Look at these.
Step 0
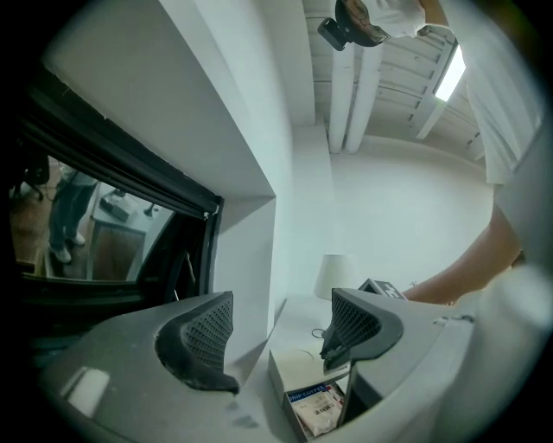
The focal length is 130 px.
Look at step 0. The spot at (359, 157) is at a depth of 1343 mm.
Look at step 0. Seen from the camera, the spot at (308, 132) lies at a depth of 1340 mm.
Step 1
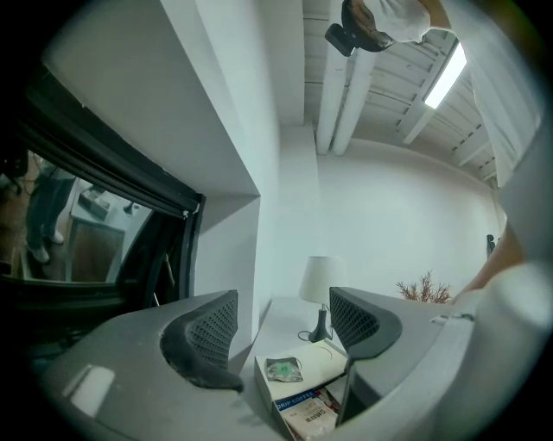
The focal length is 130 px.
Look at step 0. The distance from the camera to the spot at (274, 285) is 534 mm.
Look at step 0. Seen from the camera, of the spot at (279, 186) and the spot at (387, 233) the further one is the spot at (387, 233).
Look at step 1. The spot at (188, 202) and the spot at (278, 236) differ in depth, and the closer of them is the spot at (188, 202).
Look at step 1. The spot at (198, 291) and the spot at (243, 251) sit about 278 mm from each other.
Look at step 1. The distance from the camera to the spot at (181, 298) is 396 mm.
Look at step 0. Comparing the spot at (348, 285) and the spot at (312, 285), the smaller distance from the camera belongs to the spot at (348, 285).
